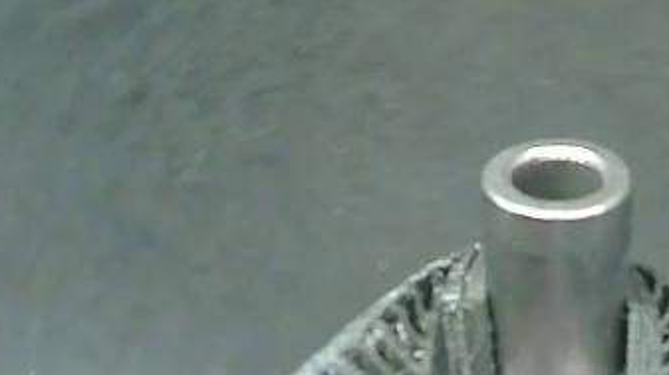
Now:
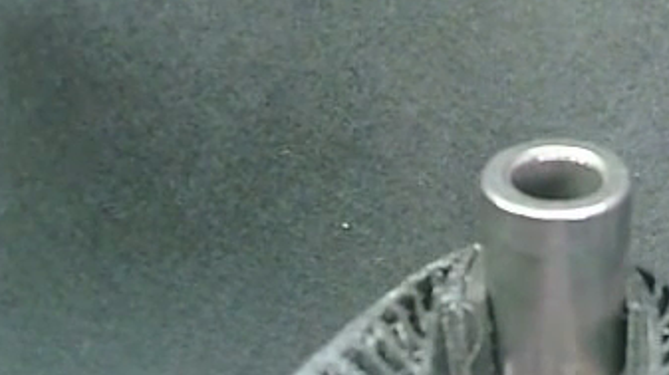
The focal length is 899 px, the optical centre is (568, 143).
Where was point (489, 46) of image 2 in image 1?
out of view
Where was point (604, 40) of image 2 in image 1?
out of view
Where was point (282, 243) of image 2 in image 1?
hidden
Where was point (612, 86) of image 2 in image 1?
out of view
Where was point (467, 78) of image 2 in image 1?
out of view
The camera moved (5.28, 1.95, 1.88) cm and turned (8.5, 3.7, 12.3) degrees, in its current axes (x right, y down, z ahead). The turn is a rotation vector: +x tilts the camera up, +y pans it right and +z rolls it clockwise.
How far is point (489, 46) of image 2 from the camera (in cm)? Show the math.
Match in image 1: out of view, so can't triangulate
Depth by eye ~ 23.3 cm
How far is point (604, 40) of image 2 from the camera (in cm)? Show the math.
Match in image 1: out of view, so can't triangulate
Depth by eye ~ 23.1 cm
